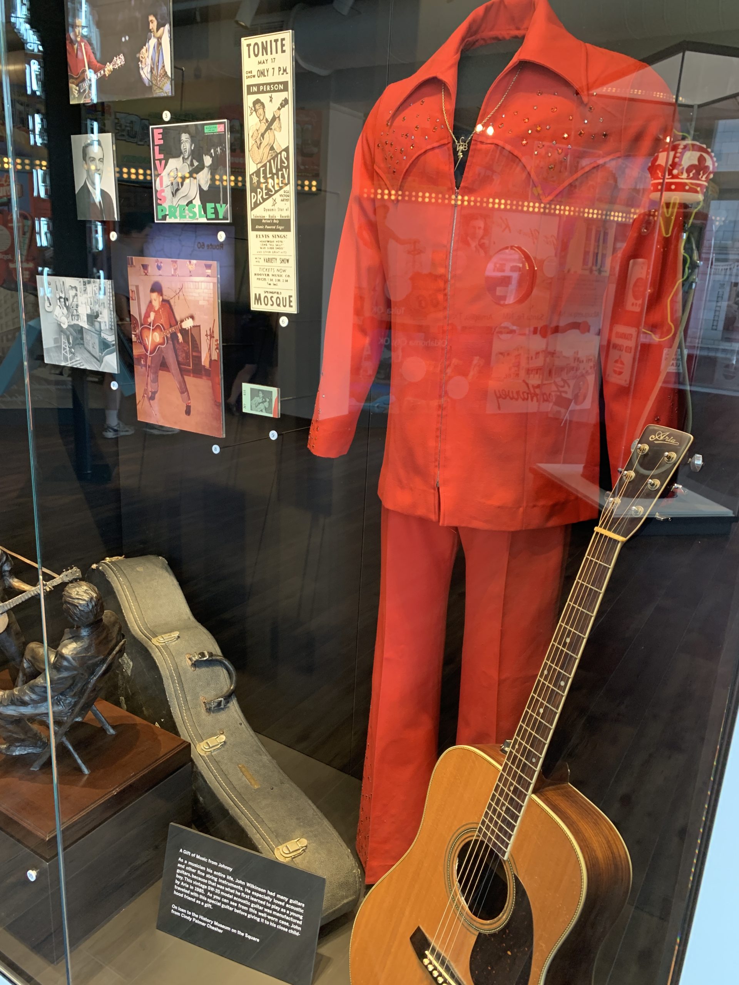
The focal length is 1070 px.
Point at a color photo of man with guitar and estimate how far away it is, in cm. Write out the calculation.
Location: (176, 344)
Opposite edges: (169, 259), (184, 428)
Apparent span = sqrt((184 - 169)^2 + (428 - 259)^2) = 170 px
Real span: about 35.4 cm
Distance = focal length * real span / apparent span = 1070 * 35.4 / 170 = 222.8 cm
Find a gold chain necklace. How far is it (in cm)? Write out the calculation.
Location: (479, 126)
Opposite edges: (454, 169), (519, 68)
Apparent span = sqrt((519 - 454)^2 + (169 - 68)^2) = 120 px
Real span: about 18.9 cm
Distance = focal length * real span / apparent span = 1070 * 18.9 / 120 = 168.5 cm
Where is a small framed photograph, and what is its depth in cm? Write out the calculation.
Location: (78, 323)
Opposite edges: (59, 277), (99, 371)
Apparent span = sqrt((99 - 59)^2 + (371 - 277)^2) = 102 px
Real span: about 21.4 cm
Distance = focal length * real span / apparent span = 1070 * 21.4 / 102 = 224.5 cm
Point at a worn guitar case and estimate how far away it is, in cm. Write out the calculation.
Location: (215, 730)
Opposite edges: (102, 561), (339, 913)
Apparent span = sqrt((339 - 102)^2 + (913 - 561)^2) = 424 px
Real span: about 87.8 cm
Distance = focal length * real span / apparent span = 1070 * 87.8 / 424 = 221.6 cm
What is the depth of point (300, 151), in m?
1.970
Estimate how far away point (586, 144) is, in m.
1.599
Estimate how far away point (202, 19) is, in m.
1.991
